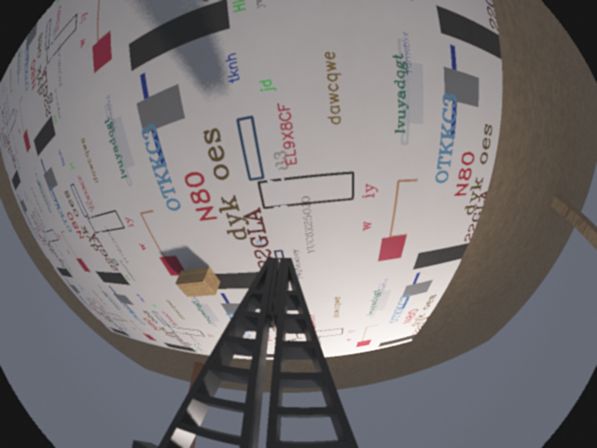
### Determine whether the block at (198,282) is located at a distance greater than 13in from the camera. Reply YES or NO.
NO

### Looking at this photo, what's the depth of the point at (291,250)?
The distance between the lens and the point at (291,250) is 7.3in.

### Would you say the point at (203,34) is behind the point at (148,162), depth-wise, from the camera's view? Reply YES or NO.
NO

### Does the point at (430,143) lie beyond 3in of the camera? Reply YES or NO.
YES

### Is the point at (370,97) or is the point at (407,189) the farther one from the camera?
Of the point at (370,97) and the point at (407,189), the camera is farther from the point at (407,189).

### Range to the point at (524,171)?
The camera sees the point at (524,171) at a depth of 27.6in.

